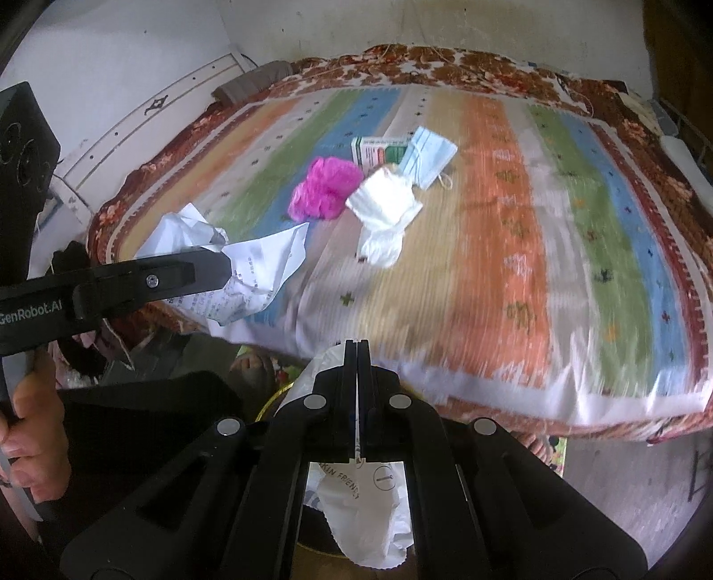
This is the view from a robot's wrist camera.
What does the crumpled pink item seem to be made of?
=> It looks like thin plastic.
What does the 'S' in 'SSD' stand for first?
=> Solid
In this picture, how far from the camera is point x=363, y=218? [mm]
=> 346 mm
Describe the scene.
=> A bed with a colourful striped cover has a few crumpled items, a small box and a light blue face mask lying on it. In front of it, a black gripper is over a round container with white crumpled material, and another gripper on the left holds a crumpled white piece with print on it. A person's hand is visible at the left edge.
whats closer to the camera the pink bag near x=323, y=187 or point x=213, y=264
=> point x=213, y=264
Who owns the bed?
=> I can't tell who owns it from the photo.
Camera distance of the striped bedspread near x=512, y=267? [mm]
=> 293 mm
